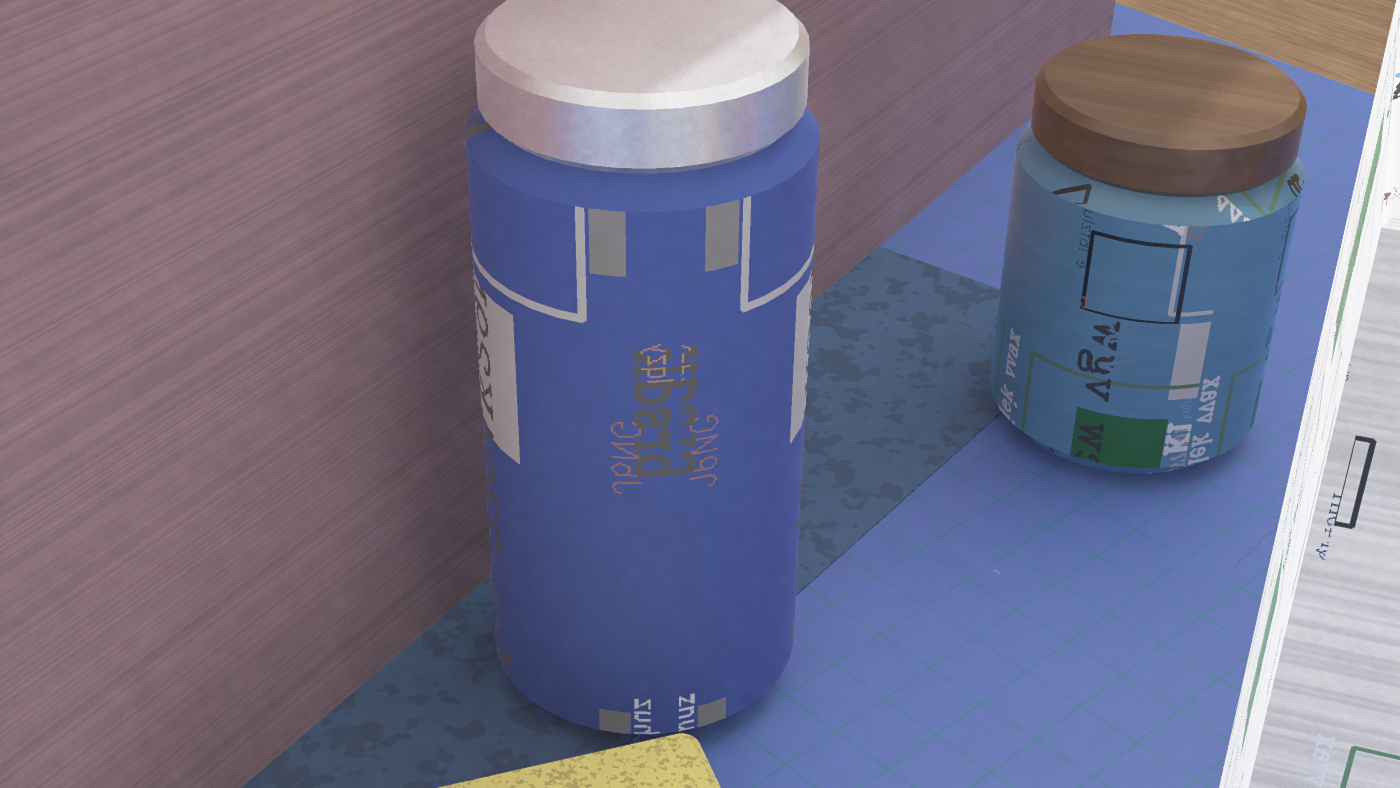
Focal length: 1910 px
Question: which one closer to camera, the surface at (346, 180) or the surface at (469, 390)?
Answer: The surface at (346, 180).

Question: which one closer to camera, the jar at (1146, 250) or the surface at (749, 577)?
Answer: The surface at (749, 577).

Question: which one closer to camera, the surface at (117, 688) or the surface at (1233, 190)?
Answer: The surface at (117, 688).

Question: which one closer to camera, the surface at (1089, 694) or the surface at (820, 229)?
Answer: The surface at (1089, 694).

Question: how far apart the jar at (1146, 250) and the surface at (346, 180)
[centimetres]
Answer: Approx. 19.0 cm.

